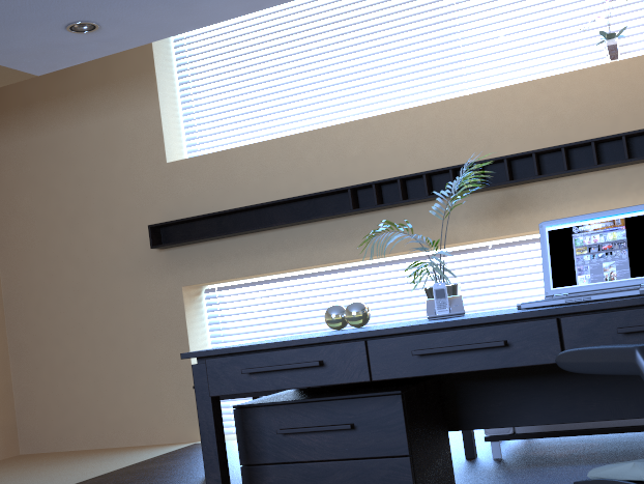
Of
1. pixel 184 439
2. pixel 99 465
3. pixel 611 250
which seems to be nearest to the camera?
pixel 611 250

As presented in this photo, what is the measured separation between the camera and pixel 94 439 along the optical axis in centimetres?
859

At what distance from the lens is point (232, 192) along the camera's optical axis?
8.07 metres

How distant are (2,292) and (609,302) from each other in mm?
7673

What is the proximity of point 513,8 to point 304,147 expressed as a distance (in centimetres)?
202

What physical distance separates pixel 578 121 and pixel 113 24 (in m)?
3.45

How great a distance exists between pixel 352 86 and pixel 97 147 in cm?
251

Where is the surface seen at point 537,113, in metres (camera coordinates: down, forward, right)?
(-0.97, 7.06, 1.63)

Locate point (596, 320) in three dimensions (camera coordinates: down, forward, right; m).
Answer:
(0.22, 2.55, 0.75)

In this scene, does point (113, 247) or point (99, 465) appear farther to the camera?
point (113, 247)

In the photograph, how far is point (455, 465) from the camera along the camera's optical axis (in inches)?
210

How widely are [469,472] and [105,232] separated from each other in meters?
4.73

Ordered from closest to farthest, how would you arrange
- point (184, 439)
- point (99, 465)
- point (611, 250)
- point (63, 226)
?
point (611, 250) → point (99, 465) → point (184, 439) → point (63, 226)

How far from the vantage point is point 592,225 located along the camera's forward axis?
3061 millimetres

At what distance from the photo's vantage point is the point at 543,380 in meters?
3.39

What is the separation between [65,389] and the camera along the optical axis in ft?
28.7

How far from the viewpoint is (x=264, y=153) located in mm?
7964

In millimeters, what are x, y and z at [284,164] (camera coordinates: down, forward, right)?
(-665, 7887, -326)

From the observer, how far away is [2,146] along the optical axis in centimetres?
911

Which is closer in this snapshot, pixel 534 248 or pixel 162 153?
pixel 534 248

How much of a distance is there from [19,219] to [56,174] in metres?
0.63

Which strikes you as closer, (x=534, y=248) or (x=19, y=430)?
(x=534, y=248)

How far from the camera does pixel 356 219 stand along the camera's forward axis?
7613 millimetres
